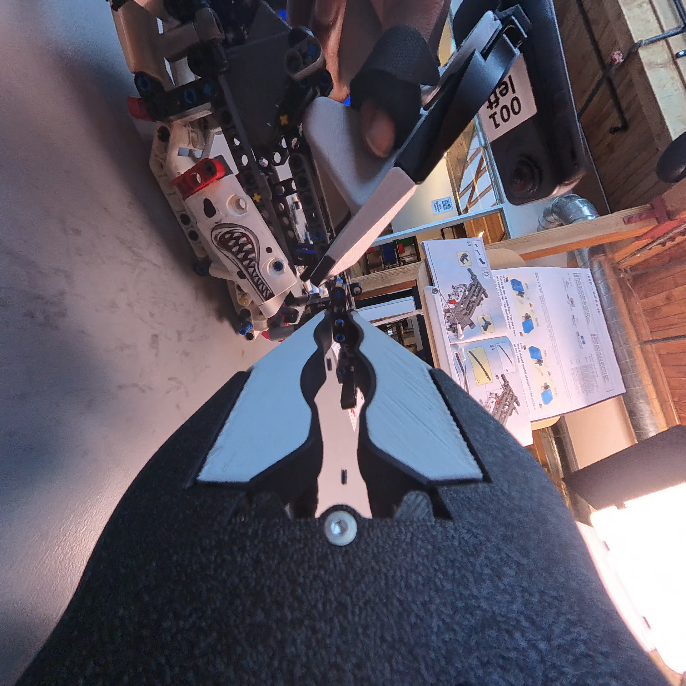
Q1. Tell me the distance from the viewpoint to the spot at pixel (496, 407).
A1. roughly 0.49 m

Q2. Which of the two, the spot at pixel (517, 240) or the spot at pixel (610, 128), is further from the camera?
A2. the spot at pixel (610, 128)

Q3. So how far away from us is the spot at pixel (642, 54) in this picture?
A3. roughly 2.46 m

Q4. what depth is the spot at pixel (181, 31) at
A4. roughly 0.10 m

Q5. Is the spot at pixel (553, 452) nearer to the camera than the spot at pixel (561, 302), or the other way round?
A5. the spot at pixel (561, 302)

